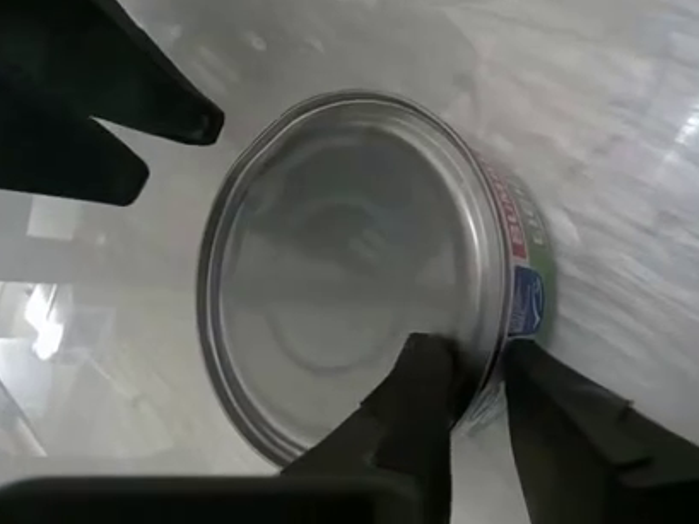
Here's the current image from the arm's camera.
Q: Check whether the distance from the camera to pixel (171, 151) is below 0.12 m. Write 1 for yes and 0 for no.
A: 0
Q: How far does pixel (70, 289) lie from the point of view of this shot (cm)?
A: I'd say 24.8 cm.
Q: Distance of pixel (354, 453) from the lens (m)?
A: I'd estimate 0.063 m.
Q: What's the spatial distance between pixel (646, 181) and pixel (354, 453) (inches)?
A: It's about 3.5 in.
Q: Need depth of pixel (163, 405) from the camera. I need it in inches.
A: Depth: 8.0 in.
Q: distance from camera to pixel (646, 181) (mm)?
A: About 111 mm from the camera.
